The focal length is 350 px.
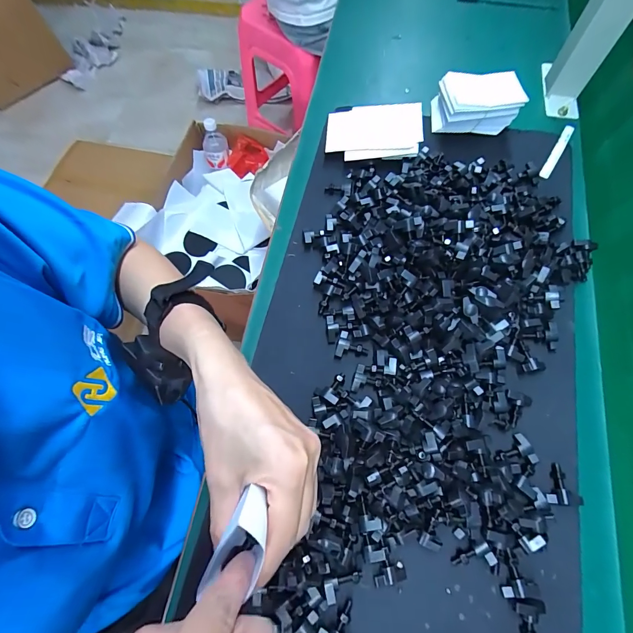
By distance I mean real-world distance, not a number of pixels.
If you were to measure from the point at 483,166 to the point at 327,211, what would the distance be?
0.19 m

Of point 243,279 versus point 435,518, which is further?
point 243,279

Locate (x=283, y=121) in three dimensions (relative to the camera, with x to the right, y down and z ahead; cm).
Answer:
(-13.3, -78.9, 142.0)

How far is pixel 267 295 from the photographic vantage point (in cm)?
38.7

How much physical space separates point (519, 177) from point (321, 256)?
248 millimetres

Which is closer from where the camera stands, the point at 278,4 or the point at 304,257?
the point at 304,257

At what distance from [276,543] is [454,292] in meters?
0.25

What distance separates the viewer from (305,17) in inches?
31.76

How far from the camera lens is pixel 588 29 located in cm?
38.5

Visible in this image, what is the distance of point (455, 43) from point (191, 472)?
81.8 centimetres

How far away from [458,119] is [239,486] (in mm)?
443

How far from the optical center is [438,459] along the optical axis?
11.33 inches

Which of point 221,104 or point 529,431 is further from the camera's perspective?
point 221,104

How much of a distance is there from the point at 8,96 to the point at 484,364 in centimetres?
199.9

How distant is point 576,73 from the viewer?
425mm

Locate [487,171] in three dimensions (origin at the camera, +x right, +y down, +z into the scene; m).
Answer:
(0.196, -0.166, 0.402)

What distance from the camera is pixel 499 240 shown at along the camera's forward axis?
13.45 inches

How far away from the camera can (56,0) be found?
1.84 meters

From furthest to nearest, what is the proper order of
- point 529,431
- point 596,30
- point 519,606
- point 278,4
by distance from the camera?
1. point 278,4
2. point 596,30
3. point 529,431
4. point 519,606

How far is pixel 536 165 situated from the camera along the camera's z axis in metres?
0.41

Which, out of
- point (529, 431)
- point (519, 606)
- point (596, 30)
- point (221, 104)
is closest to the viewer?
point (519, 606)

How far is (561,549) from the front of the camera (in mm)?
281

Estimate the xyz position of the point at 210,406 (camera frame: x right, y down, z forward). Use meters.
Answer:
(-0.065, 0.055, 0.214)
